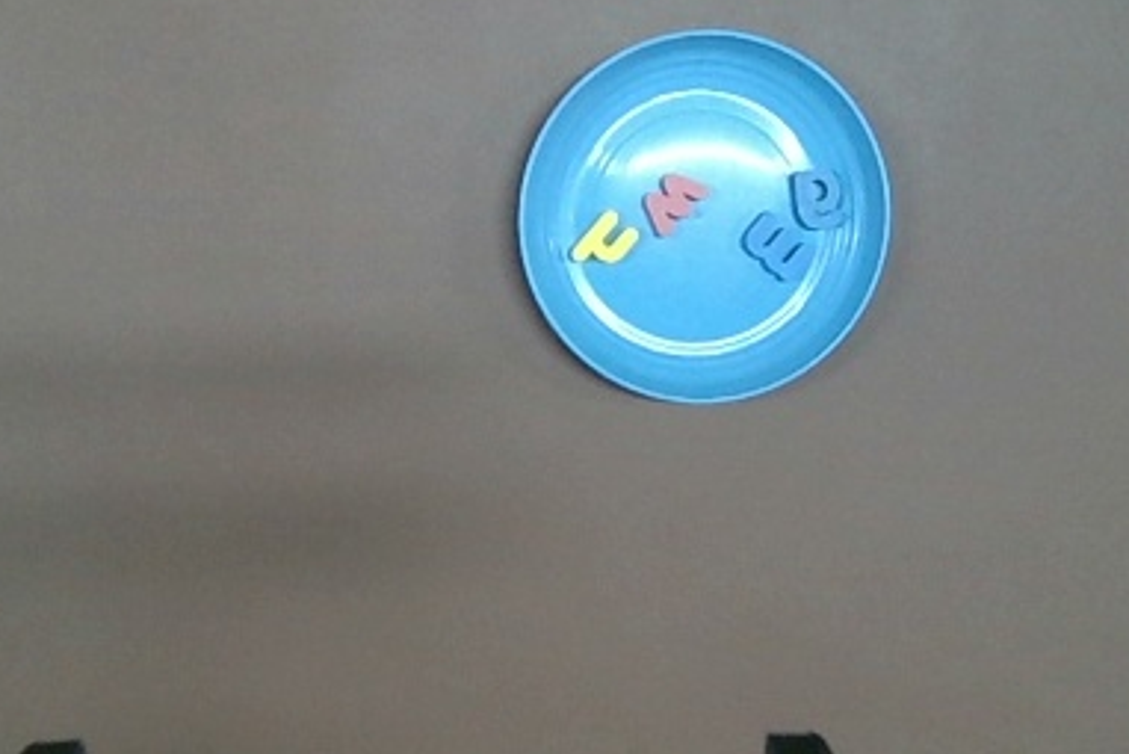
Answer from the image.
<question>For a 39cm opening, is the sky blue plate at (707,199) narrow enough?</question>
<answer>yep</answer>
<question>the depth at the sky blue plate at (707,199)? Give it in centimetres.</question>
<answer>62.3cm</answer>
